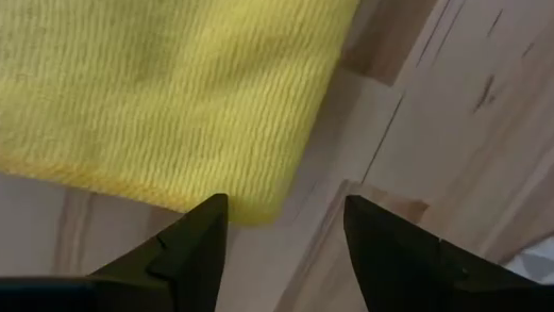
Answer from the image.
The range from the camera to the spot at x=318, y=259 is 17.2 cm.
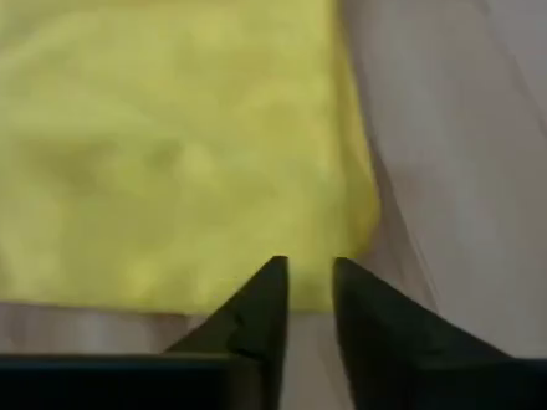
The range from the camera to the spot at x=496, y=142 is 19.1 cm.
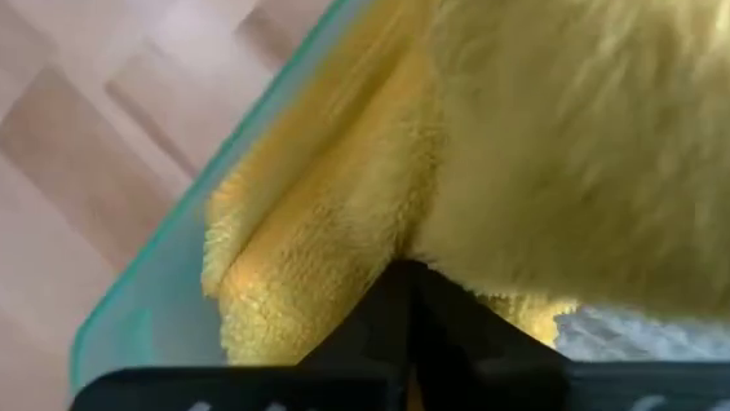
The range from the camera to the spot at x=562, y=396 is 3.6 cm.
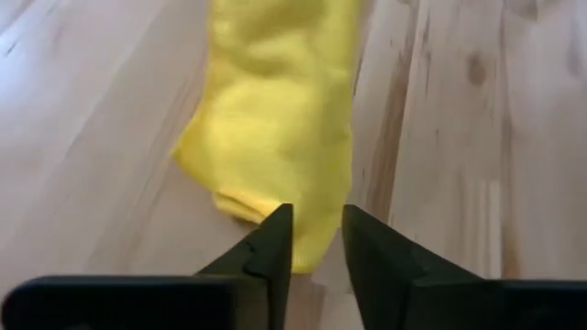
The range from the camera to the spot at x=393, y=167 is 23.8 cm.
